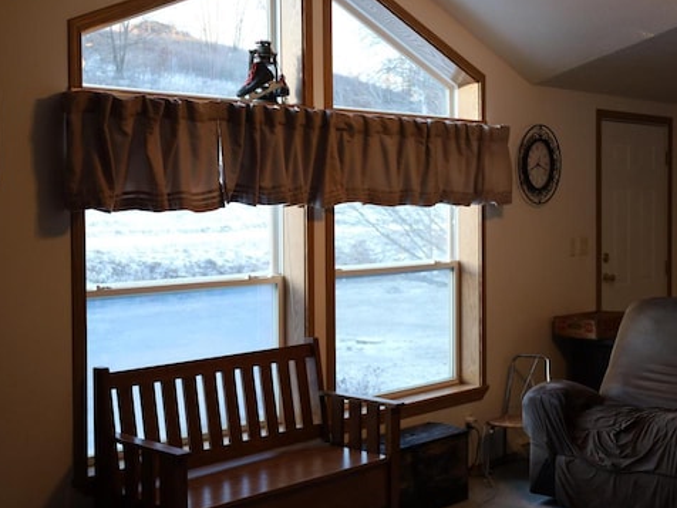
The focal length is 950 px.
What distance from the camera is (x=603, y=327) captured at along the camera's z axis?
17.6ft

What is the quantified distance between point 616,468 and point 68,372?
94.1 inches

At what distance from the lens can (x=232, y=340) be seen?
161 inches

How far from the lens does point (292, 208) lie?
4256 mm

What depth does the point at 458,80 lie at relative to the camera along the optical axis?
5.04 meters

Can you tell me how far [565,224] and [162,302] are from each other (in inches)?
109

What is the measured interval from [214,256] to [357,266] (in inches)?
32.8

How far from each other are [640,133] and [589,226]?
0.89 m

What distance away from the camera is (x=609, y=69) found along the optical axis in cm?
527

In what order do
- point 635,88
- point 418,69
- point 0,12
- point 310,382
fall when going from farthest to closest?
point 635,88, point 418,69, point 310,382, point 0,12

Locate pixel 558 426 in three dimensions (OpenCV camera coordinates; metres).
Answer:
(1.01, 0.79, 4.37)

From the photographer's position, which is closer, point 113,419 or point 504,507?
point 113,419

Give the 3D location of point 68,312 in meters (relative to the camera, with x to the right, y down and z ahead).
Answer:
(-1.00, 0.22, 3.51)

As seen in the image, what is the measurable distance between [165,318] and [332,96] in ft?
4.17

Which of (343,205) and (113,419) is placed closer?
(113,419)

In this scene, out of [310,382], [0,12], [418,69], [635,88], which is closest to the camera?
[0,12]

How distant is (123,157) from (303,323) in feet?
3.99

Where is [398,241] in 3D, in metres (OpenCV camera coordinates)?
(0.31, -0.07, 4.81)

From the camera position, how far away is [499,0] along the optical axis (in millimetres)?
4651

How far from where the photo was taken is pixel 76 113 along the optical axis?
339cm

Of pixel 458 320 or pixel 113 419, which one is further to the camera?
pixel 458 320

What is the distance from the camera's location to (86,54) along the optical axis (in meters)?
3.61

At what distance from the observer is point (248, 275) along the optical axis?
416cm
